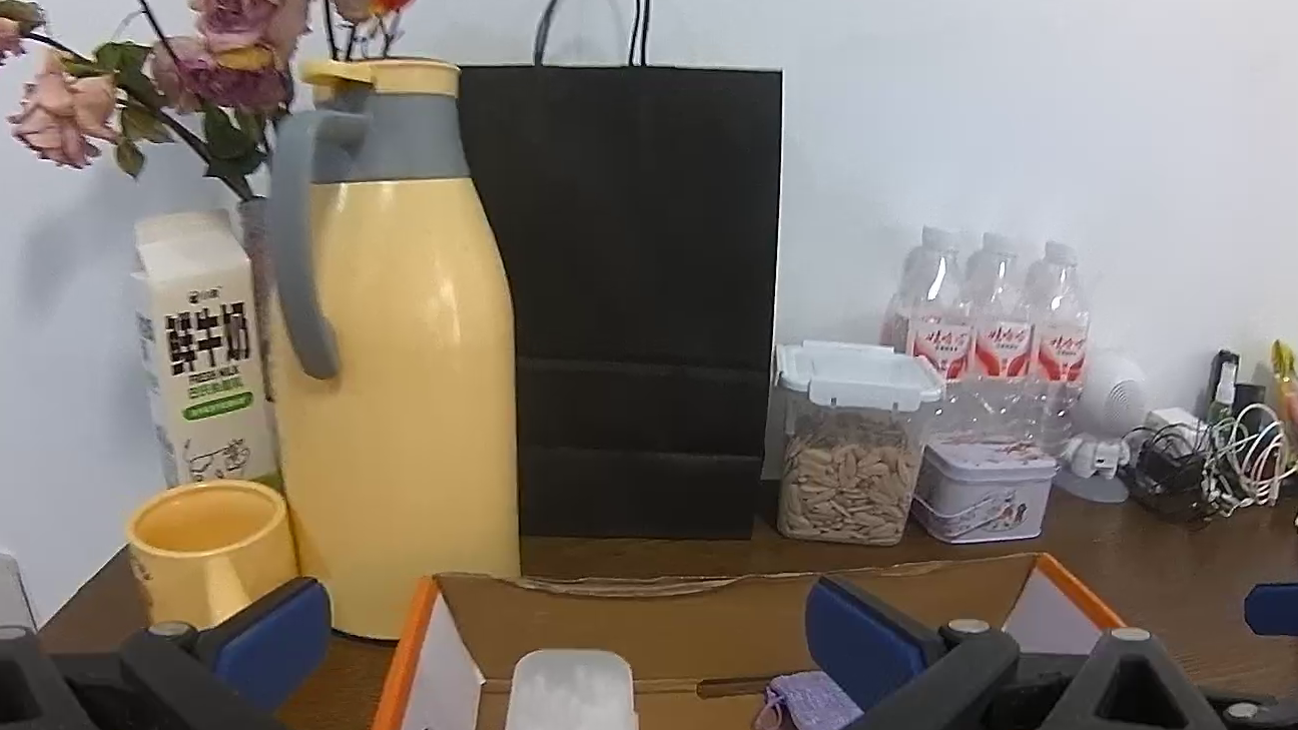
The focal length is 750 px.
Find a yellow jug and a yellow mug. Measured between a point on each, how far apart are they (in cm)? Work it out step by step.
Yellow jug: pixel (388, 314), depth: about 35.5 cm
Yellow mug: pixel (204, 563), depth: about 33.8 cm
Gap in the image plane: about 15.6 cm
Depth gap = 35.5 - 33.8 = 1.7 cm
Distance = sqrt(gap in the image plane^2 + depth gap^2) = sqrt(15.6^2 + 1.7^2) = 15.7 cm
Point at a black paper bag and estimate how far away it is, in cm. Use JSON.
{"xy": [627, 188], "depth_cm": 47.7}
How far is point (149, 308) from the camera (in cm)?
42.5
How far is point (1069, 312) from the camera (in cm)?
54.9
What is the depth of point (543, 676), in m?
0.256
